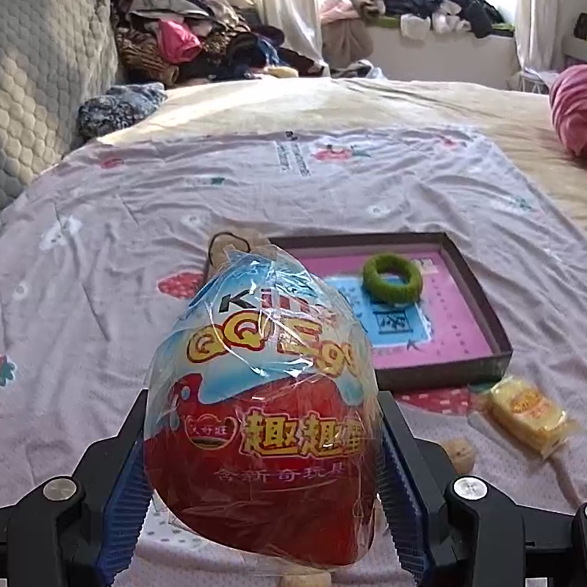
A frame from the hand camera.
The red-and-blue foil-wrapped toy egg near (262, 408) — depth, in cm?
The depth is 8.1 cm.
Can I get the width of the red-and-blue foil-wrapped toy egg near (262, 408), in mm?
Around 50 mm across.
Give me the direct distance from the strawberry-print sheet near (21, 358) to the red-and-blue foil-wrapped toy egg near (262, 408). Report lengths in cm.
approx 45.1 cm
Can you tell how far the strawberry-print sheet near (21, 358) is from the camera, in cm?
Its depth is about 43.8 cm.
